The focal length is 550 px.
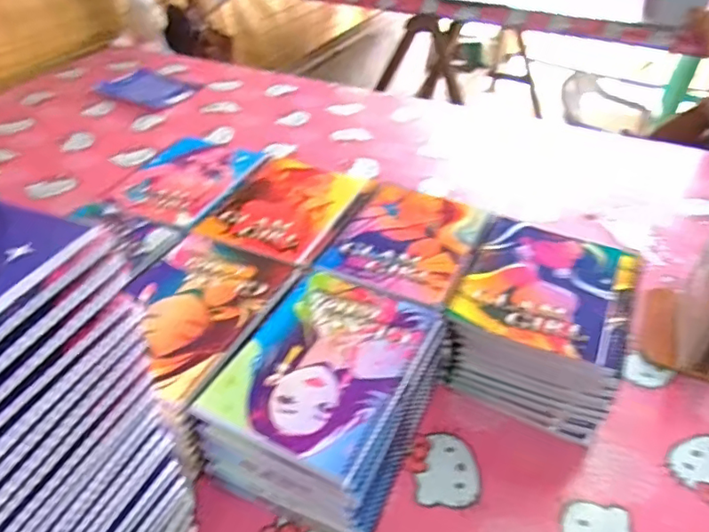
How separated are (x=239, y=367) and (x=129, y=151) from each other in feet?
2.450

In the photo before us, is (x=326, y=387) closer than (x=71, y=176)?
Yes

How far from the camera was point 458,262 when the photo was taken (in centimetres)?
60.9

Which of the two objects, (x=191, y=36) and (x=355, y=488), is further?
(x=191, y=36)

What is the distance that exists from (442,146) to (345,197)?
18.60 inches

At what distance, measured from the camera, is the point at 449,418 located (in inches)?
23.25

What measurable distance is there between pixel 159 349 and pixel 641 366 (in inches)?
21.26

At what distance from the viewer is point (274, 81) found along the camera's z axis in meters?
1.320

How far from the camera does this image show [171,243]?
64.0 cm

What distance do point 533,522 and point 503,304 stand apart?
0.205 metres

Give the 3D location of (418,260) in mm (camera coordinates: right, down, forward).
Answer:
(71, -6, 615)

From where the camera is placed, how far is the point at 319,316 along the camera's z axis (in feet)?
1.790

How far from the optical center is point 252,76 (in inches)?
52.62

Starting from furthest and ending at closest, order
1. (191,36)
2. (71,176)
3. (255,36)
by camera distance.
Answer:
(255,36) → (191,36) → (71,176)

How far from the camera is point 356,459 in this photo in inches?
16.99

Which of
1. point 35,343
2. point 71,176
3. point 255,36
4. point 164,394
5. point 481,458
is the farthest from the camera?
point 255,36

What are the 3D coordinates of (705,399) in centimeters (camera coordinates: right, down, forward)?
(39.5, 15.0, 61.7)

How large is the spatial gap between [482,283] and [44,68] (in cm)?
144.2

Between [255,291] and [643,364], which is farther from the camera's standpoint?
[643,364]

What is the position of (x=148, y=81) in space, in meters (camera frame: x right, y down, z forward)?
(-0.491, -0.440, 1.308)

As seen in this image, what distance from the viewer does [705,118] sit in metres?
1.812

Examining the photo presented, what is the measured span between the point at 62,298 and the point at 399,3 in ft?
6.922

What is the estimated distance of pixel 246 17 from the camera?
81.88 inches
